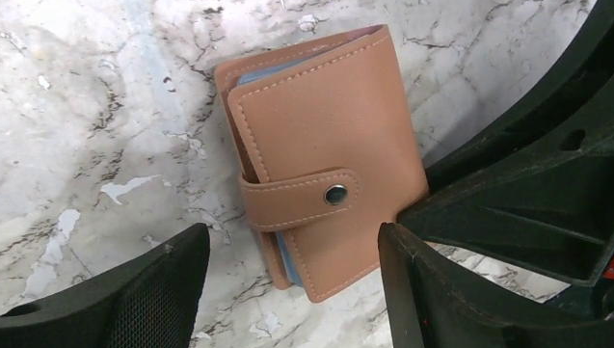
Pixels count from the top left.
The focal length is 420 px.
Measure the straight-line distance from the surface at <327, 62> to the surface at <347, 53>. [millimetres] 9 mm
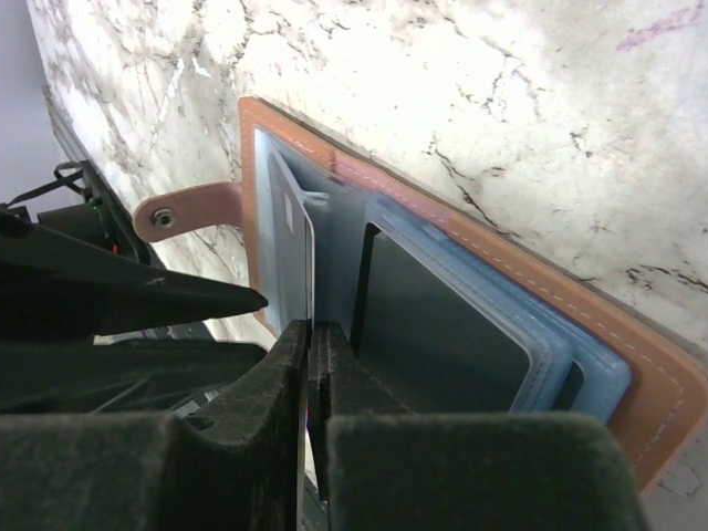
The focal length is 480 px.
Measure the straight-line distance from the surface at <558, 63> to the surface at <599, 257>. [millimetres] 35 mm
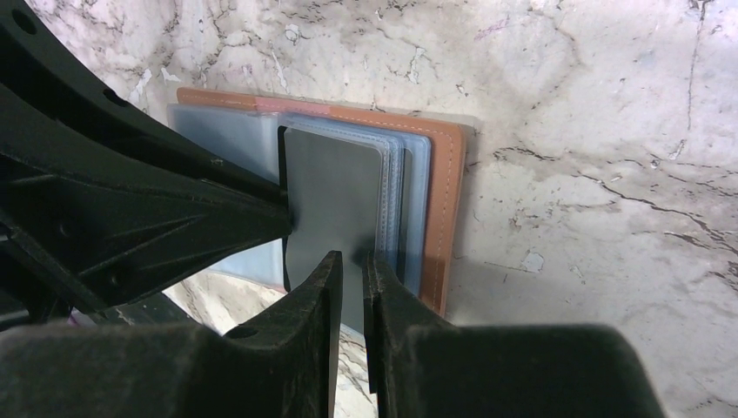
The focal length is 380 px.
Measure the straight-line distance from the surface at <94, 129> to the surface at <358, 295>. [millimetres] 118 mm
